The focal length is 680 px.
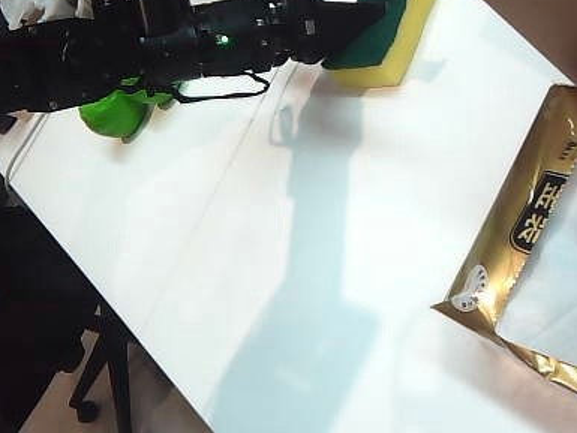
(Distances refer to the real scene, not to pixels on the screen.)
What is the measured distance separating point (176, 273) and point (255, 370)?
0.18 metres

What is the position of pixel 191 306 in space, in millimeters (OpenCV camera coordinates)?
(-90, 83, 628)

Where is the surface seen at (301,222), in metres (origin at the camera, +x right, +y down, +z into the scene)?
(0.011, 0.005, 0.554)

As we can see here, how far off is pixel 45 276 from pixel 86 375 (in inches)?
25.86

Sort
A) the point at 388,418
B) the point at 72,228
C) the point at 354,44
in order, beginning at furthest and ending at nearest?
the point at 72,228 → the point at 354,44 → the point at 388,418

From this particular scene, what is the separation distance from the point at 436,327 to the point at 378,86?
21.3 centimetres

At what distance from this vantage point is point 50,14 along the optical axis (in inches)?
40.79

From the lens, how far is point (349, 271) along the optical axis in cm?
49.1

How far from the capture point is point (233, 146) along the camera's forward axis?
2.235 ft

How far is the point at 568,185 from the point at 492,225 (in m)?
0.04

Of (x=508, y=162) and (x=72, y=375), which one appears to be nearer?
(x=508, y=162)

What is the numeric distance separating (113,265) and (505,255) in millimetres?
548

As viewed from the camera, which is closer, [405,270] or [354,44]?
[405,270]

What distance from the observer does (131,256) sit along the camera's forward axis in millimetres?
755

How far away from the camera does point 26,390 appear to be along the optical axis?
179.3 cm

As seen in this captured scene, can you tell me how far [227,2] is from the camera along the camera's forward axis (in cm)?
51.6

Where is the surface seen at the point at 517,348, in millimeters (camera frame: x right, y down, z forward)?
(102, 59, 311)

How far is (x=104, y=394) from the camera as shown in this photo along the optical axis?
2.35 m

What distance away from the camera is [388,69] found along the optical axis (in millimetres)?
523

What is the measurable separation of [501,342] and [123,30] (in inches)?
12.87

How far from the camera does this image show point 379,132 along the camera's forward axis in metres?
0.53

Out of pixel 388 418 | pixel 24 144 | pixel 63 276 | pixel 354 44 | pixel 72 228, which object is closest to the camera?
pixel 388 418
